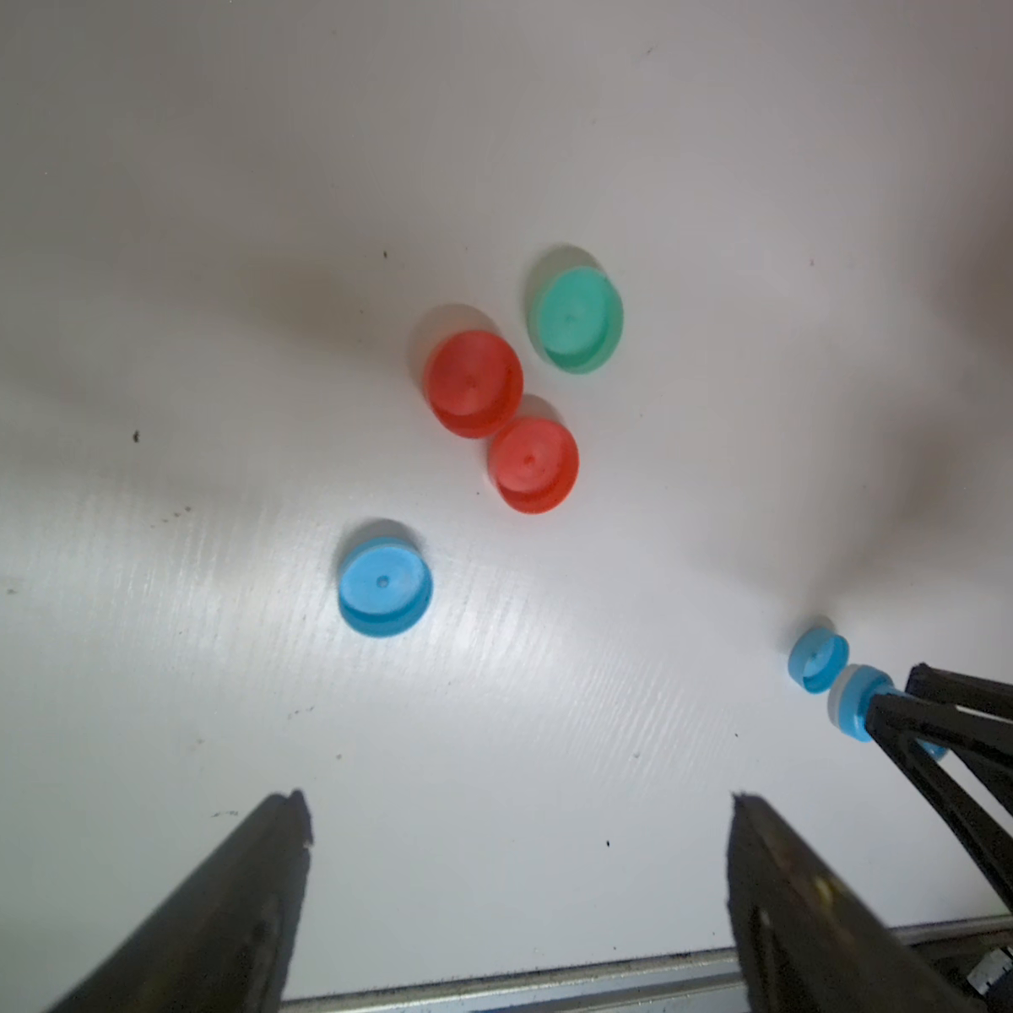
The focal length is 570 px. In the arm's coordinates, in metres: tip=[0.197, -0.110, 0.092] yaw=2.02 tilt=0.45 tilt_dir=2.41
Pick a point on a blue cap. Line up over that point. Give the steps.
Blue cap: at (384, 587)
Where the gripper would land: (405, 615)
Gap right in the picture ≈ -0.005 m
Gap up in the picture ≈ 0.009 m
Picture right, in the arm's axes = (cos(yaw), sin(yaw)) = (cos(2.02), sin(2.02)) = (-0.434, 0.901)
Picture up, in the arm's axes = (-sin(yaw), cos(yaw)) = (-0.901, -0.434)
Move = gap right · picture right + gap up · picture up = -0.005 · (-0.434, 0.901) + 0.009 · (-0.901, -0.434) = (-0.006, -0.008) m
Target = tip + move = (0.197, -0.110) + (-0.006, -0.008) = (0.191, -0.118) m
Length of the move = √((-0.006)² + (-0.008)²) = 0.010 m
Already lined up (within 0.02 m)? 0.010 < 0.02, so yes
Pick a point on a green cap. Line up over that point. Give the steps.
Green cap: at (576, 320)
Where the gripper would land: (405, 615)
Gap right in the picture ≈ 0.053 m
Gap up in the picture ≈ 0.076 m
Picture right, in the arm's axes = (cos(yaw), sin(yaw)) = (cos(2.02), sin(2.02)) = (-0.434, 0.901)
Picture up, in the arm's axes = (-sin(yaw), cos(yaw)) = (-0.901, -0.434)
Move = gap right · picture right + gap up · picture up = 0.053 · (-0.434, 0.901) + 0.076 · (-0.901, -0.434) = (-0.091, 0.015) m
Target = tip + move = (0.197, -0.110) + (-0.091, 0.015) = (0.106, -0.095) m
Length of the move = √((-0.091)² + 0.015²) = 0.092 m
Already lined up (within 0.02 m)? 0.092 ≥ 0.02, so no
